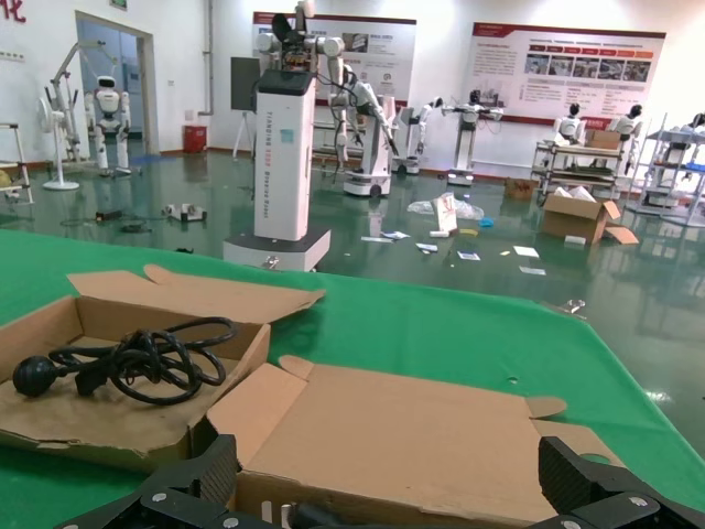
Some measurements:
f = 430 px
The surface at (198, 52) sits 658.1 cm from the camera.
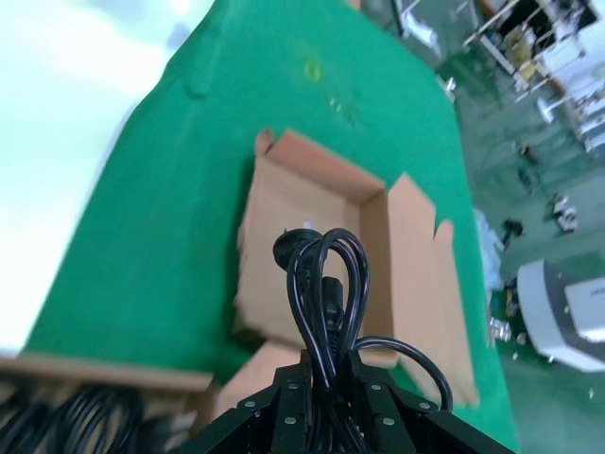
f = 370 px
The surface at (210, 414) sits 28.2 cm from the camera.
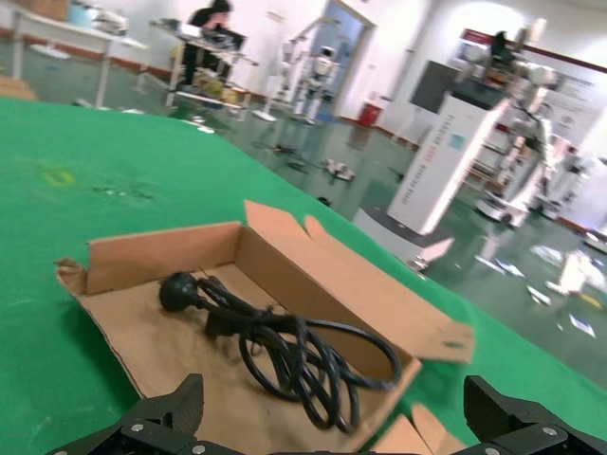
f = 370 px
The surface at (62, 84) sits 331.4 cm from the camera.
